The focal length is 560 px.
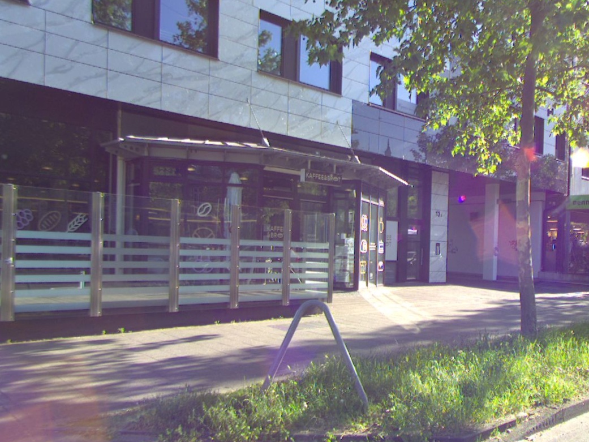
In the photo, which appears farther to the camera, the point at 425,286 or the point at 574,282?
the point at 574,282

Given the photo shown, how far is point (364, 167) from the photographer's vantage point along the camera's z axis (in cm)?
1567

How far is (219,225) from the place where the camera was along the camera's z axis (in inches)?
538

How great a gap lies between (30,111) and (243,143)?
457 centimetres

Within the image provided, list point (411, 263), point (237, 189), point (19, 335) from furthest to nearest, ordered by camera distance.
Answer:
point (411, 263), point (237, 189), point (19, 335)

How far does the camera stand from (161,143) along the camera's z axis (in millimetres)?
13293

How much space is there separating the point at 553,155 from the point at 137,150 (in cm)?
1912

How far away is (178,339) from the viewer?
829cm

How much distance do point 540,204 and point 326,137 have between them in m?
15.2

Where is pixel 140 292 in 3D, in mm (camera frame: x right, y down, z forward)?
(-2671, 1225, 10128)

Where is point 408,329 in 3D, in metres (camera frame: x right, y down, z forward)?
(2.01, 1.83, 9.66)

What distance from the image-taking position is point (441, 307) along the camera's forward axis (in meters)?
13.0

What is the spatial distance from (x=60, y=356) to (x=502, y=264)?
82.1 ft

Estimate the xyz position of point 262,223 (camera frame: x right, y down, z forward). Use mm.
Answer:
(-882, 68, 16555)

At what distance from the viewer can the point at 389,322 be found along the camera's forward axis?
1030 centimetres

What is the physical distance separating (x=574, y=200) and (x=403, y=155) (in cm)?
1231

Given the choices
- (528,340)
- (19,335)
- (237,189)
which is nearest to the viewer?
(528,340)

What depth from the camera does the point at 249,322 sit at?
10.1m

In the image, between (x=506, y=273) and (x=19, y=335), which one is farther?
(x=506, y=273)

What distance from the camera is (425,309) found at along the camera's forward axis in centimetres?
1246

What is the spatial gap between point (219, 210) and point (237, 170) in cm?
104

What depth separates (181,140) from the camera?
1295cm

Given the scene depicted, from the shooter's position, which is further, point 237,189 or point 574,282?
point 574,282
